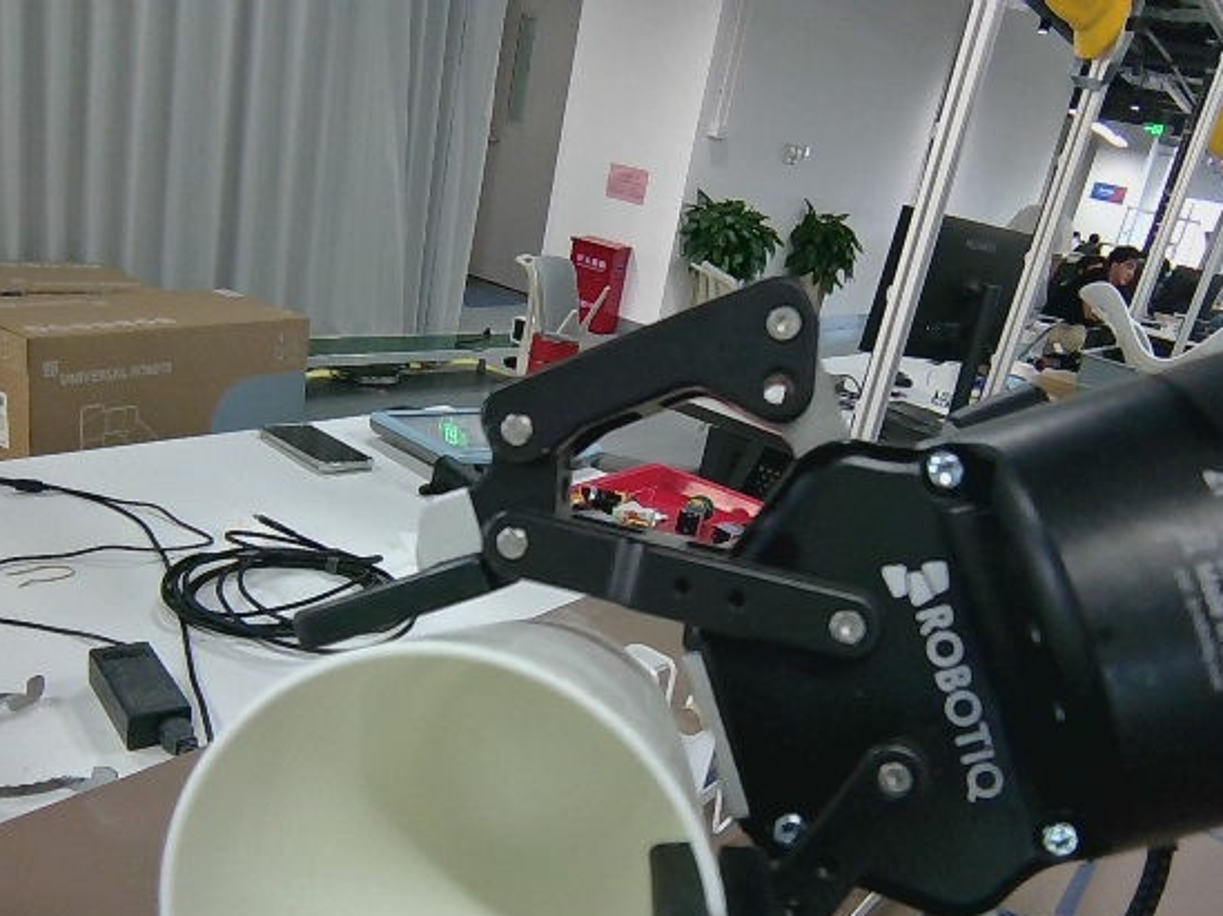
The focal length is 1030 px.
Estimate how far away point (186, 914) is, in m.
0.155
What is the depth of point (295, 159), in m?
3.898
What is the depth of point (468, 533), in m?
0.180
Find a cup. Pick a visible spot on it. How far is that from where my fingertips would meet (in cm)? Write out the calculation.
Where the fingertips would meet: pixel (725, 909), depth: about 16.0 cm
Cup: pixel (428, 819), depth: about 20.7 cm
Ahead = object depth - fingertip depth = 20.7 - 16.0 = 4.7 cm
Right of the fingertips: about -5.6 cm
Down from the fingertips: about -0.1 cm
Total distance = sqrt(ahead^2 + right^2 + down^2) = sqrt(4.7^2 + (-5.6)^2 + (-0.1)^2) = 7.3 cm
